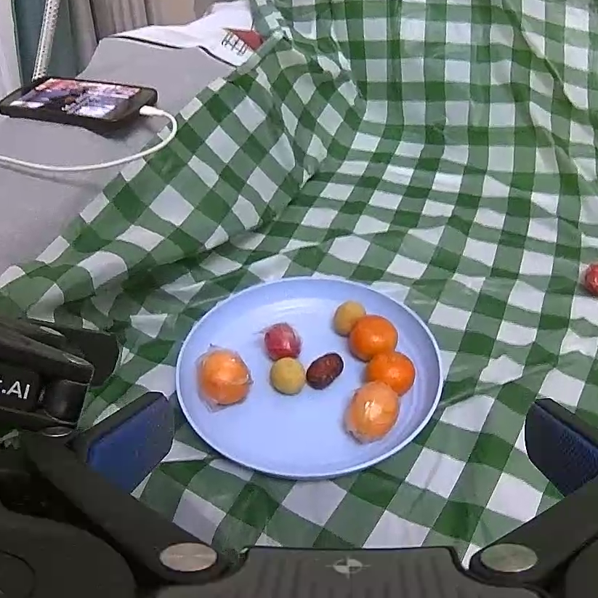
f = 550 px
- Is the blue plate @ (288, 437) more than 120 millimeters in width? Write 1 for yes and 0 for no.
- 1
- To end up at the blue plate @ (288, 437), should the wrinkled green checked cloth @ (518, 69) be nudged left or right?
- Left.
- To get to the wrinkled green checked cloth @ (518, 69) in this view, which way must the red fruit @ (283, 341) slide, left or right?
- Right.
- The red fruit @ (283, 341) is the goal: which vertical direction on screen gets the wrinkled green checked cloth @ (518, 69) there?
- Down.
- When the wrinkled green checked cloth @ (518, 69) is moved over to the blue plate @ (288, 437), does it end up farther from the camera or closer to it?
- Closer.
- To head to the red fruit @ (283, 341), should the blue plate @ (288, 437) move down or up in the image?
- Up.
